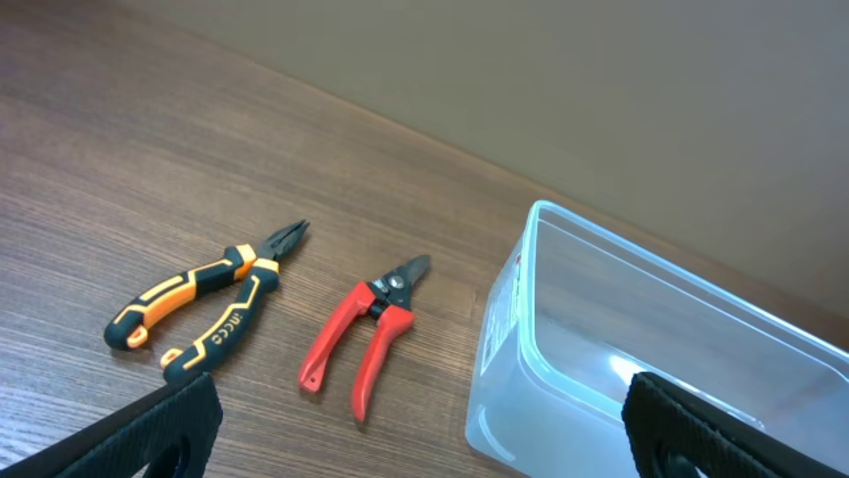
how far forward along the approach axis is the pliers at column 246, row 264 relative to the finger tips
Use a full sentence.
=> Measured along the approach axis, the fingertips are short of the pliers at column 246, row 264 by 18.0 cm.
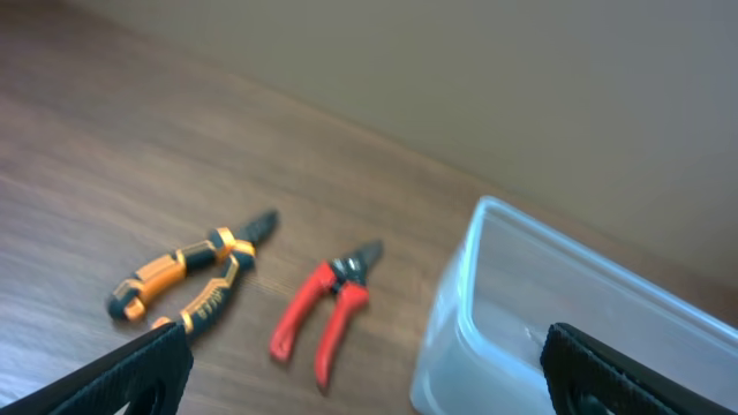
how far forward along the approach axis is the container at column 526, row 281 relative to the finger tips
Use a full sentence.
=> Measured along the approach axis, the fingertips are short of the container at column 526, row 281 by 22.4 cm.
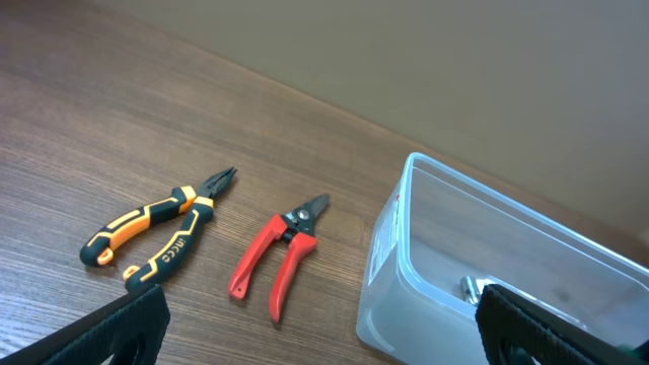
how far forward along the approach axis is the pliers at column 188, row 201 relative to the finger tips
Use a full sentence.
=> Measured along the approach axis, the fingertips are short of the pliers at column 188, row 201 by 18.0 cm.
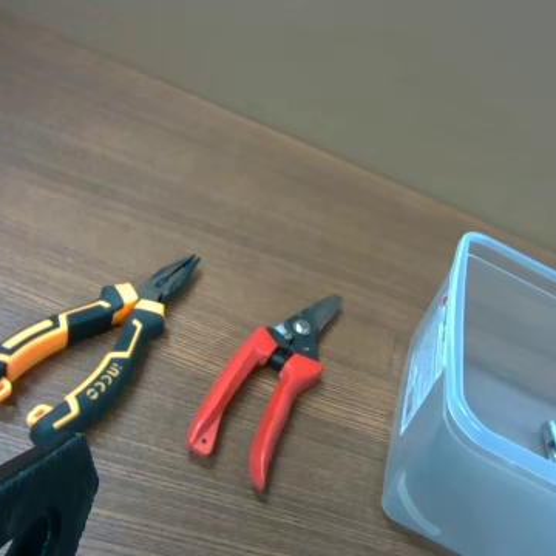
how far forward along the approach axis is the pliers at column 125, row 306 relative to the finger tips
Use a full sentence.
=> Measured along the approach axis, the fingertips are short of the pliers at column 125, row 306 by 18.0 cm.
